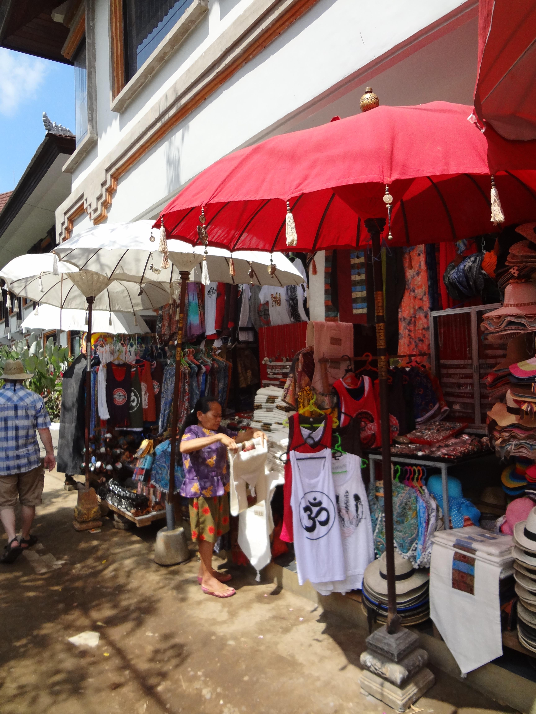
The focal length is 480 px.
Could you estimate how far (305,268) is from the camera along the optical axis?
5.74 meters

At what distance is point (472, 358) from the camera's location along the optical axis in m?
4.21

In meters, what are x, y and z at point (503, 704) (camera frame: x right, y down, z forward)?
(1.32, 1.95, 2.71)

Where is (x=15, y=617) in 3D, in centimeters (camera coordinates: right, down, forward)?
(-214, 220, 409)

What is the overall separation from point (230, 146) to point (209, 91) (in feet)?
3.19

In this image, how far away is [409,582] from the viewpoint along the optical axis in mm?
3201

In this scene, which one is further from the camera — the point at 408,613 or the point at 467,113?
the point at 408,613

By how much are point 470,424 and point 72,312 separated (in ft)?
22.0

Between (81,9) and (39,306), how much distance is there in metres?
7.03

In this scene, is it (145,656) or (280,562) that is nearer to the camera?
(145,656)

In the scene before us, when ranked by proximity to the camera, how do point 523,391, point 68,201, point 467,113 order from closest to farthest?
point 467,113
point 523,391
point 68,201

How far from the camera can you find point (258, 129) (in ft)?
17.0

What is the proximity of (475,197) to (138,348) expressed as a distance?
544 cm

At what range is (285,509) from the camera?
4.03 metres

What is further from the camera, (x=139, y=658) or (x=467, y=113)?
(x=139, y=658)

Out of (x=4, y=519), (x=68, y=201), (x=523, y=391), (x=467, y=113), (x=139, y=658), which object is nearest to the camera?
(x=467, y=113)

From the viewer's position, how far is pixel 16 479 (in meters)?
5.54

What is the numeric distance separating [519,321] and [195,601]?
11.2ft

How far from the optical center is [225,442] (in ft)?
14.1

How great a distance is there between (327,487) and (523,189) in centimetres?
246

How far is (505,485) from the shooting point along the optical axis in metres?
3.29

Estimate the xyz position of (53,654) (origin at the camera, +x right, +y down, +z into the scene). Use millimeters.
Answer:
(-1567, 2174, 3535)

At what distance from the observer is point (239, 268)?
5445 millimetres
